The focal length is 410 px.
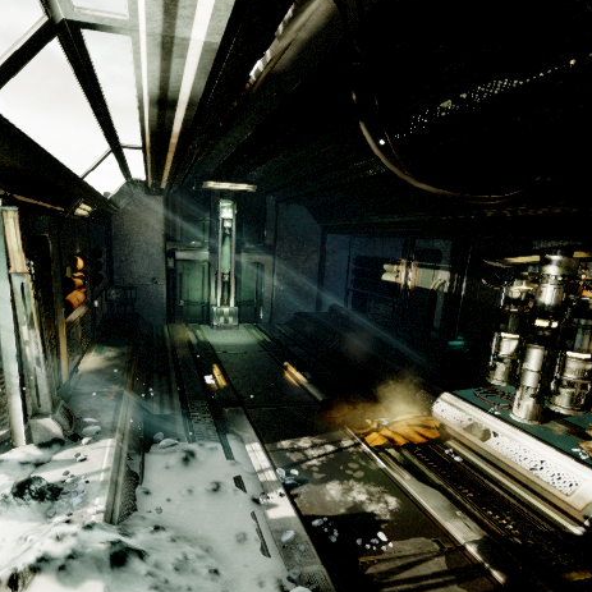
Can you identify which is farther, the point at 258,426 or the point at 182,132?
the point at 258,426

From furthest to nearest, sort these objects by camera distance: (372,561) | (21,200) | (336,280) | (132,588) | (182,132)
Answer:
(336,280), (182,132), (21,200), (372,561), (132,588)

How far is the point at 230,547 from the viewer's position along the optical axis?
3.56 metres

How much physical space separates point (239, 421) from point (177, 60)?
4954 mm

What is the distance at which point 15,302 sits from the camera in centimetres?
390

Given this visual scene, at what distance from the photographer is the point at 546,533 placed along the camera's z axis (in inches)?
170

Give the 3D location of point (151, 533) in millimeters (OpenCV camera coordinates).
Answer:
(-1272, 2096, 3289)

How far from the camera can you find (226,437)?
18.8ft

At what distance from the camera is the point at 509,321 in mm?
6513

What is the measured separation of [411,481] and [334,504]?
1.13 meters

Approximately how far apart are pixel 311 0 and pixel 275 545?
4553 mm

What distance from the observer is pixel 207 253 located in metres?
13.3

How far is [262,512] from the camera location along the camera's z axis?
13.7 feet

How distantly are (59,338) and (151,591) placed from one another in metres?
3.94

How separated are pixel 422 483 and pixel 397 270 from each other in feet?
26.3

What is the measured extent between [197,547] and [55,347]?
3.52 m

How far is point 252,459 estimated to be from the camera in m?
5.20

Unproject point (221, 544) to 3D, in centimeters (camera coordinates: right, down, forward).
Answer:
(-70, 235, 359)

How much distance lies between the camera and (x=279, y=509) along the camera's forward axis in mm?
4225

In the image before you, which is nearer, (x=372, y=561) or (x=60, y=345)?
(x=372, y=561)

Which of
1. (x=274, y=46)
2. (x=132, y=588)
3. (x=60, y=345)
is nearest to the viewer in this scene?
(x=132, y=588)

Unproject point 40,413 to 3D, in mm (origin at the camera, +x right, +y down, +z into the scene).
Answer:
(-2930, 1347, 4295)

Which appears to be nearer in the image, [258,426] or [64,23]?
[64,23]
